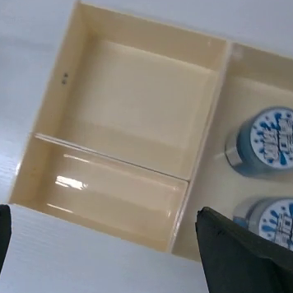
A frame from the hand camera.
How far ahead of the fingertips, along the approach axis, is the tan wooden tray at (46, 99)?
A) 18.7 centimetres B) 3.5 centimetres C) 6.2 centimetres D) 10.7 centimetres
A)
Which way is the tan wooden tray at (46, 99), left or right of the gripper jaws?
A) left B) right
A)
